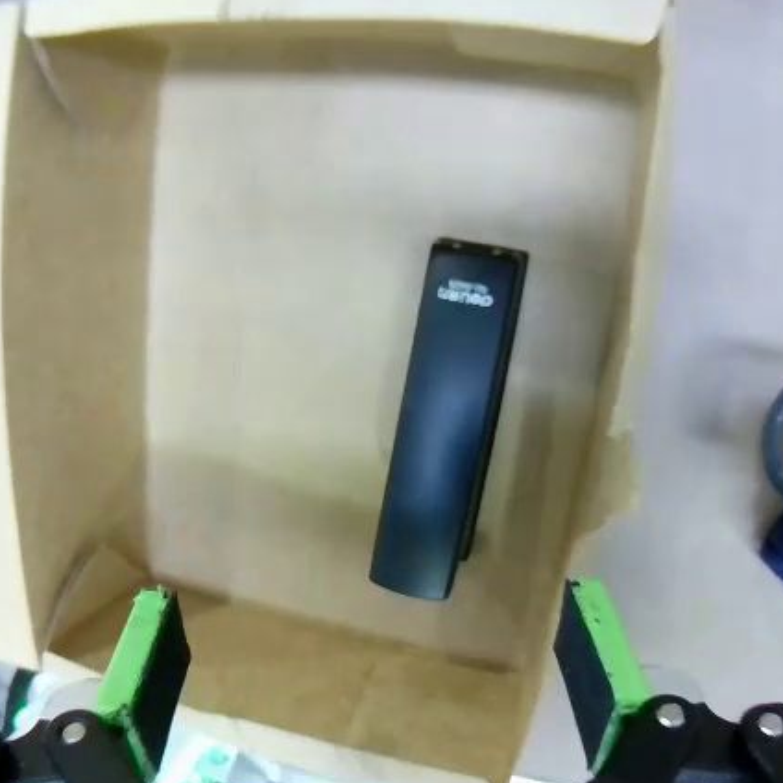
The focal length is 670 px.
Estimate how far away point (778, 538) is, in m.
0.204
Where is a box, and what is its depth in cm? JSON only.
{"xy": [85, 442], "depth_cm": 24.8}
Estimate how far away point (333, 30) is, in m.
0.163
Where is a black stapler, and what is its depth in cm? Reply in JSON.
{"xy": [449, 423], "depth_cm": 21.0}
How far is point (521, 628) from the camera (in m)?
0.262
